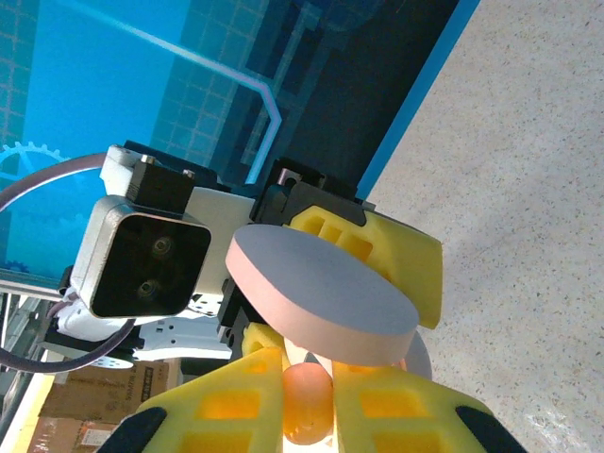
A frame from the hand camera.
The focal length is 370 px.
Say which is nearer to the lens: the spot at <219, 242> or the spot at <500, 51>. The spot at <219, 242> sits closer.
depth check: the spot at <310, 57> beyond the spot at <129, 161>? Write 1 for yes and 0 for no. 1
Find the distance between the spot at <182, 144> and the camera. About 26.6 inches from the camera.
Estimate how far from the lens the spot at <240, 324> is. That's 6.3 inches.
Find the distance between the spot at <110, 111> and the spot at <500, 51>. They're about 24.2 inches apart.
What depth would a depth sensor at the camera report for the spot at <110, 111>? Somewhere near 24.4 inches.
